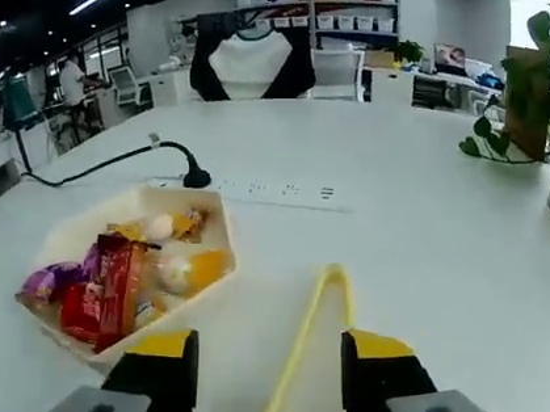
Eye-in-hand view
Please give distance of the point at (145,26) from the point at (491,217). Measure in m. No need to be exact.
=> 6.23 m.
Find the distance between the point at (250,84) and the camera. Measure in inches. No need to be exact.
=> 36 in.
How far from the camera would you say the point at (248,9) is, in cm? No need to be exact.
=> 415 cm.
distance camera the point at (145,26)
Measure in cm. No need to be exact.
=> 433 cm.
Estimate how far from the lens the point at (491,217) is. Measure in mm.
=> 255 mm.
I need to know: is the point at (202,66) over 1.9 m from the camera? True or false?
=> False.
